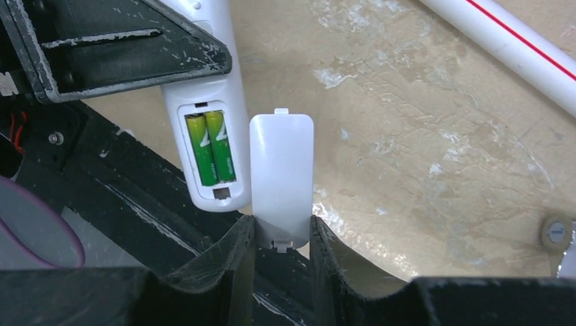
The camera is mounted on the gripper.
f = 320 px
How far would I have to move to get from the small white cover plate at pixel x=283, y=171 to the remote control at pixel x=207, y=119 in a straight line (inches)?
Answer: ~2.5 inches
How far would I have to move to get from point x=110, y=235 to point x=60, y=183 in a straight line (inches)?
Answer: ~3.1 inches
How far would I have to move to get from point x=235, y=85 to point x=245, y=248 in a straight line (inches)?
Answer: ~4.1 inches
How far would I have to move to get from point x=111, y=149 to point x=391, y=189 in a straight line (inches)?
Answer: ~10.5 inches
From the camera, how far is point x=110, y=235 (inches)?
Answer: ~12.9 inches
